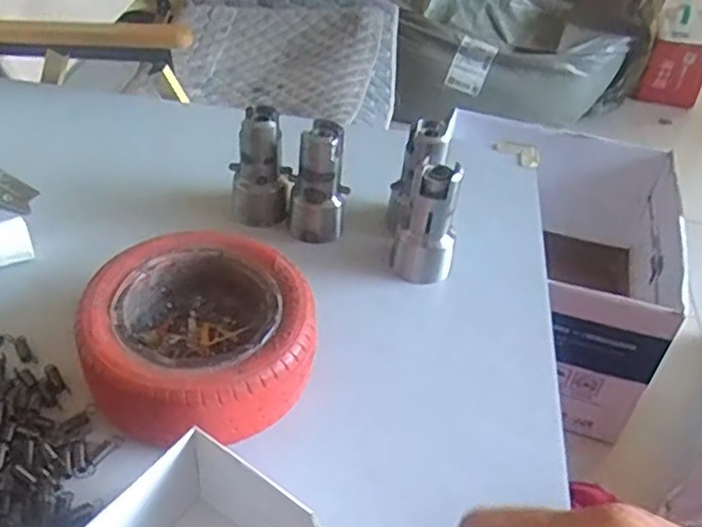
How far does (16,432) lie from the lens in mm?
413

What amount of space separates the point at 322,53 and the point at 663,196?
0.53 metres

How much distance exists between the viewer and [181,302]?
0.49 metres

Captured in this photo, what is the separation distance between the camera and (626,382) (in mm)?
906

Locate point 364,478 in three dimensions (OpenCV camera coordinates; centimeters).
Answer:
(0.8, 13.0, 42.7)

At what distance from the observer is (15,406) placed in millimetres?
427

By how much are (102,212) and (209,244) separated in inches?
6.28

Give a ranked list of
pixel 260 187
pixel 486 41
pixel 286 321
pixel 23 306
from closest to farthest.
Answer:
pixel 286 321 < pixel 23 306 < pixel 260 187 < pixel 486 41

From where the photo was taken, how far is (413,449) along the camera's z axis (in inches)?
17.73

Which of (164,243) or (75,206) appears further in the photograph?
(75,206)

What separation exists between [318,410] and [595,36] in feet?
3.91

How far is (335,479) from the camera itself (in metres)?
0.42

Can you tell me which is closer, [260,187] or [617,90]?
[260,187]

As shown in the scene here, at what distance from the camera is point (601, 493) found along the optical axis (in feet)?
2.93

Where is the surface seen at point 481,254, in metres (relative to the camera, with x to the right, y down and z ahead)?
(0.108, -0.008, 0.591)

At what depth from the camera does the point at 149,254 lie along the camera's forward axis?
46.6 cm

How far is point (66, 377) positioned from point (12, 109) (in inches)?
14.02

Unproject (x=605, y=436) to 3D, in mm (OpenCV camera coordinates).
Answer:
(339, 231, 960)

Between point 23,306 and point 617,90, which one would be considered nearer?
point 23,306

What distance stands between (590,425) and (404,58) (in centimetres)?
79.2

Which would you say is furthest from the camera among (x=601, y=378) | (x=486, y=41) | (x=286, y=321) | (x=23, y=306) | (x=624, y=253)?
(x=486, y=41)

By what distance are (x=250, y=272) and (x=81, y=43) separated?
37.3 centimetres

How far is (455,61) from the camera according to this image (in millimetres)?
1433
